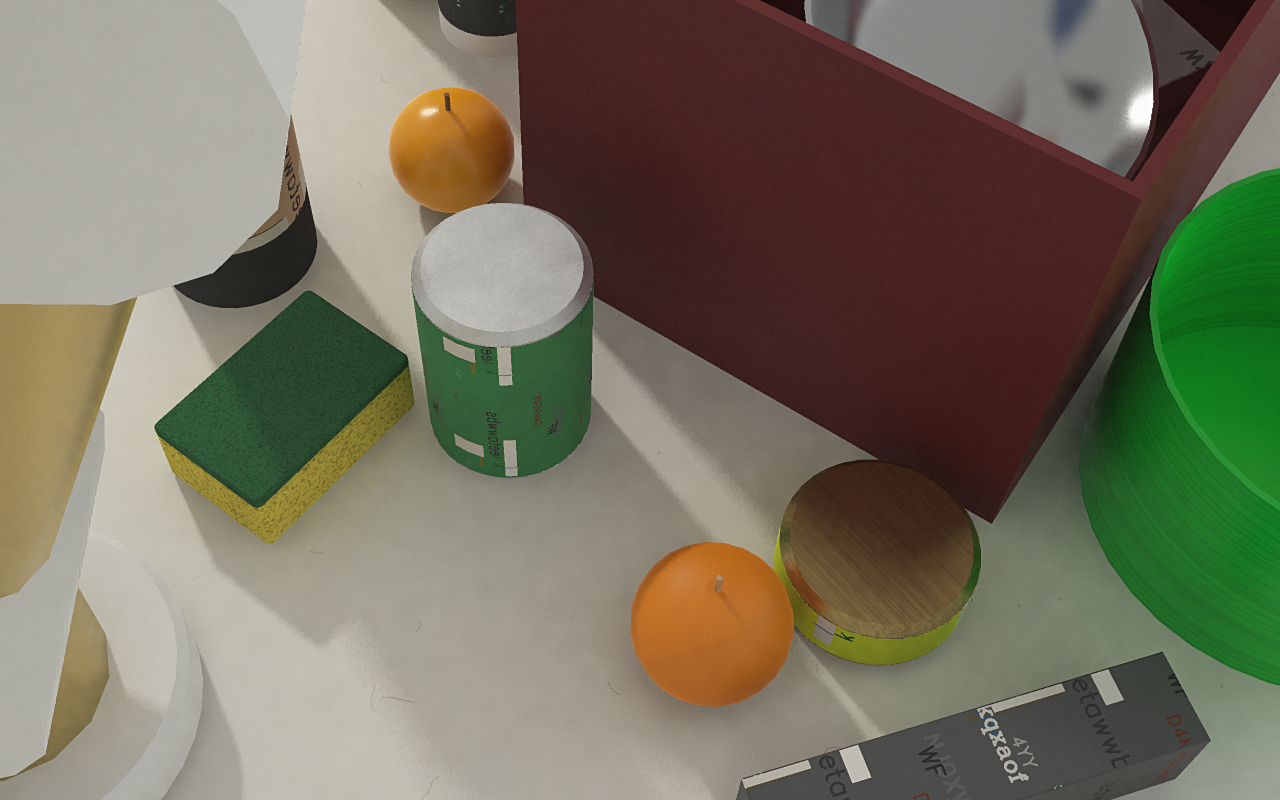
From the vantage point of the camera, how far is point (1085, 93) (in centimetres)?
73.4

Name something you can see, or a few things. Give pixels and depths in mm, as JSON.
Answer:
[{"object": "sponge", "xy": [287, 415], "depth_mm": 668}]

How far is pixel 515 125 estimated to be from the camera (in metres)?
0.819

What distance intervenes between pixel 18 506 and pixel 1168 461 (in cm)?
42.3

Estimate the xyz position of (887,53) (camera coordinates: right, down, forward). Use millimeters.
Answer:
(114, -160, 717)

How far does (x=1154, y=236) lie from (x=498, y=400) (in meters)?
0.286

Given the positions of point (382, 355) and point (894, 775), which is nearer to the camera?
point (894, 775)

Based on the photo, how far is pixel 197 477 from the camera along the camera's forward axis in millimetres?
671

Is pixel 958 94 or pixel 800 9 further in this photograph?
pixel 800 9

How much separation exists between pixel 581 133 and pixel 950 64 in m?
0.185

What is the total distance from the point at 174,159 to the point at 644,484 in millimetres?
441

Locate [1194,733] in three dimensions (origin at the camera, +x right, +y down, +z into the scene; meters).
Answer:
(0.213, 0.128, 0.596)

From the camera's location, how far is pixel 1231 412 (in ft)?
2.390

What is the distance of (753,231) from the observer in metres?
0.647

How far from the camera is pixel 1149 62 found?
722 millimetres

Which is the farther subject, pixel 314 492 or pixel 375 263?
pixel 375 263

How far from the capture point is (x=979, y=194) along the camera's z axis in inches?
21.82

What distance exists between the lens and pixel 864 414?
693 millimetres
